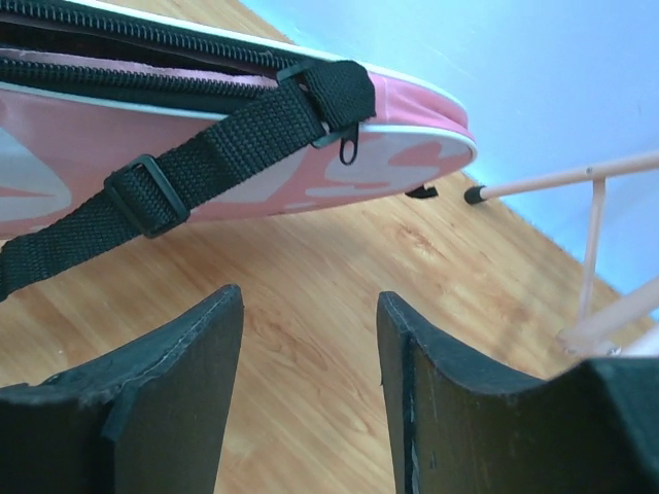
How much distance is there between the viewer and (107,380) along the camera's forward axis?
0.238 feet

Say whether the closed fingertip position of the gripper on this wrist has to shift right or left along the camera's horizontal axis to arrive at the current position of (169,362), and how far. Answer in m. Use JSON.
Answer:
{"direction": "left", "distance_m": 0.024}

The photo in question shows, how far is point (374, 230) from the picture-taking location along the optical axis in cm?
43.3

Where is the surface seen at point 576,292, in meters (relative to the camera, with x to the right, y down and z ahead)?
(0.269, 0.050, 0.481)

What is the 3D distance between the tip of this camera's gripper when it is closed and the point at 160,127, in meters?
0.079

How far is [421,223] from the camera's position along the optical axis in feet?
1.513

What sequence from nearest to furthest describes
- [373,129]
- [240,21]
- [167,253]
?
[373,129], [167,253], [240,21]

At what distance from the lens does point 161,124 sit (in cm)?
15.3

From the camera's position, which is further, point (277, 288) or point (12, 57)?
point (277, 288)

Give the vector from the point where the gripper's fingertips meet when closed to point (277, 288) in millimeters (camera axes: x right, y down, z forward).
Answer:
(-35, 16, 205)

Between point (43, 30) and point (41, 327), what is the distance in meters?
0.210

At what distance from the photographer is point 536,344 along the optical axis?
0.415 m

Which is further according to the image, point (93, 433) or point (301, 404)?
point (301, 404)

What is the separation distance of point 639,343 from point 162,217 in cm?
25.2

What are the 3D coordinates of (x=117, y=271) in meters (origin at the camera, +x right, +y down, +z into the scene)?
(-0.153, 0.017, 0.317)

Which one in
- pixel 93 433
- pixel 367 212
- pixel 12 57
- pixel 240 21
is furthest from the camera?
pixel 240 21

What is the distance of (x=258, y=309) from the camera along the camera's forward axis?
13.29 inches

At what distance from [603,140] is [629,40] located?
0.097 meters

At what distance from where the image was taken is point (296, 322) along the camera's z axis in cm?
34.1

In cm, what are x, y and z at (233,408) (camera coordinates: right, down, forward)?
(-6.3, 10.5, 28.8)

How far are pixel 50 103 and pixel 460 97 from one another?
47.3cm

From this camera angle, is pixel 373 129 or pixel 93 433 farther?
pixel 373 129

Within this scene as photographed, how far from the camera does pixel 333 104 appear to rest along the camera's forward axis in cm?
15.2

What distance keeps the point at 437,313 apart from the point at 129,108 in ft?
1.040

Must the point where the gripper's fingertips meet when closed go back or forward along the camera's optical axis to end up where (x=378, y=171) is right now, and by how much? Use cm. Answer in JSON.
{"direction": "forward", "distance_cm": 7.4}

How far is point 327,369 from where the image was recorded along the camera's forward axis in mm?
327

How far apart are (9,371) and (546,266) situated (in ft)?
1.618
